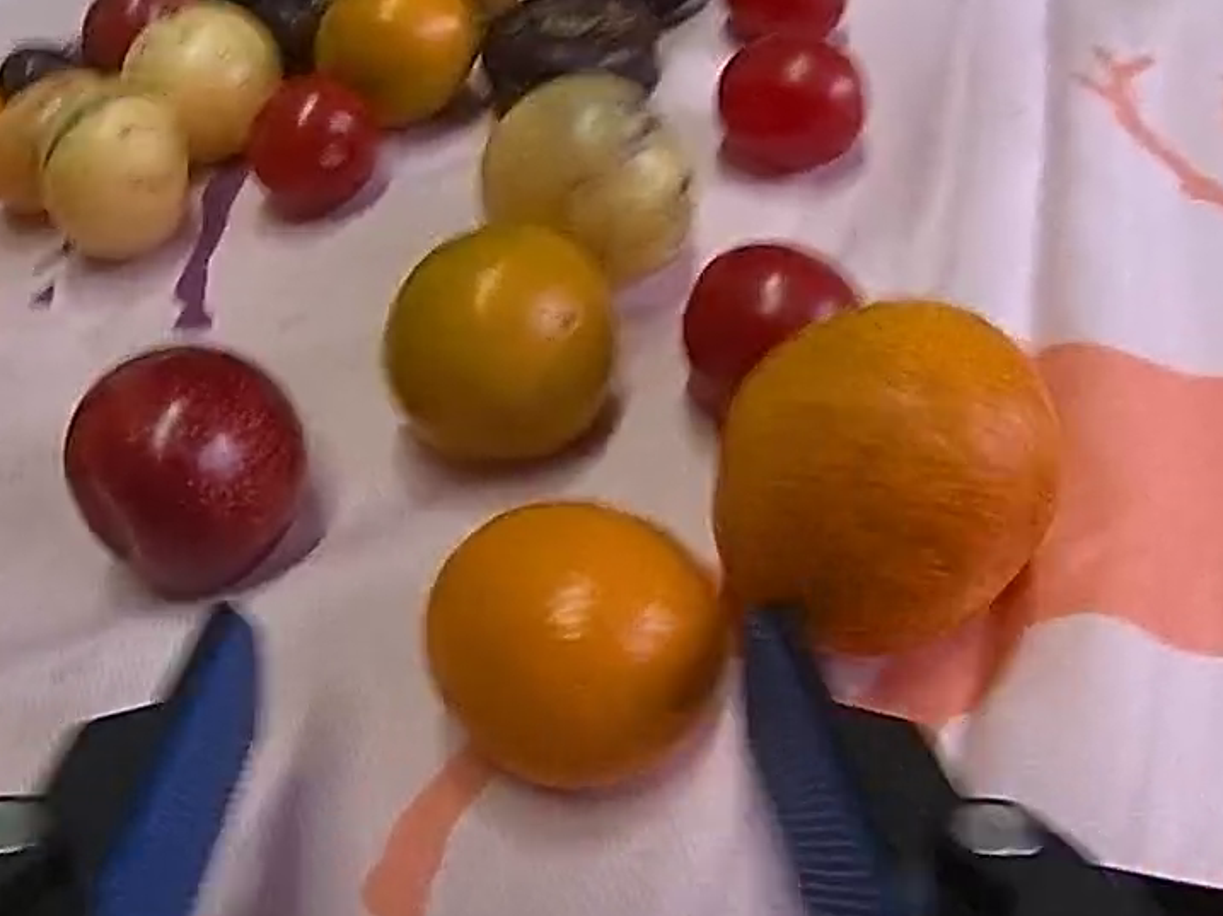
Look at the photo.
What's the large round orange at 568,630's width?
about 35 mm
